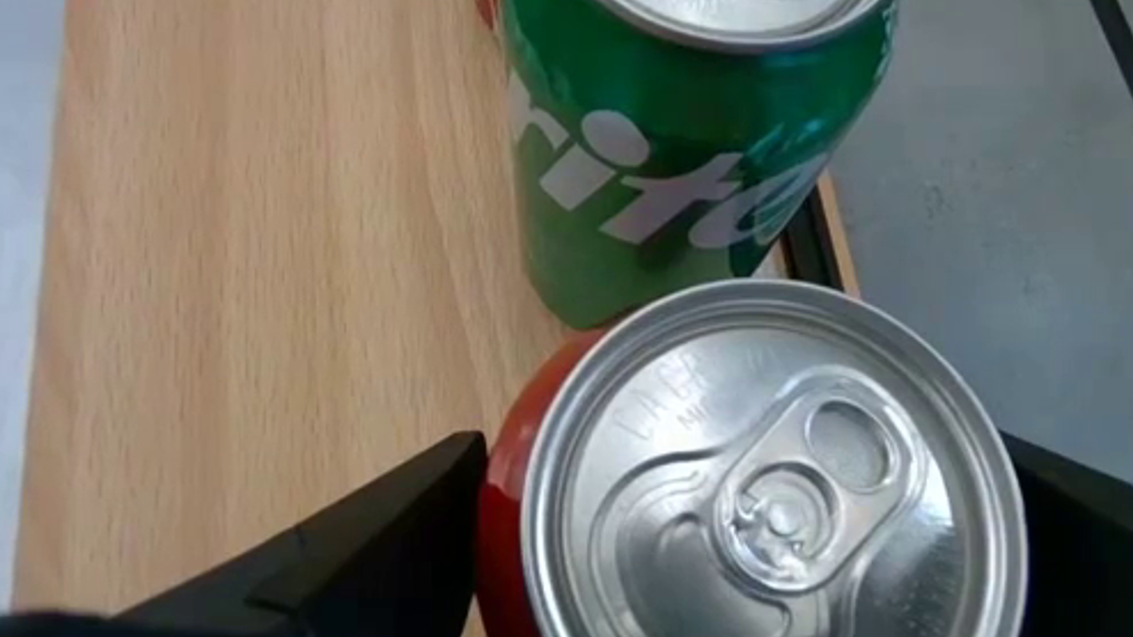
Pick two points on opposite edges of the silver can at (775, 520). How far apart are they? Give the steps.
Real size ≈ 5.3 cm
Opposite edges: (524, 520), (1021, 520)
Apparent size = 1021 - 524 = 497 px
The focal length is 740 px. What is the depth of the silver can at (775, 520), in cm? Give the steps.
Depth = focal length * real size / apparent size = 740 * 5.3 / 497 = 7.9 cm
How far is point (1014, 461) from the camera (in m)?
0.091
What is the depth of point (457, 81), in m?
0.238
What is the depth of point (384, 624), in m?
0.074
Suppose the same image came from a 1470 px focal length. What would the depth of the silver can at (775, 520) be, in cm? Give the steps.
Depth = focal length * real size / apparent size = 1470 * 5.3 / 497 = 15.7 cm
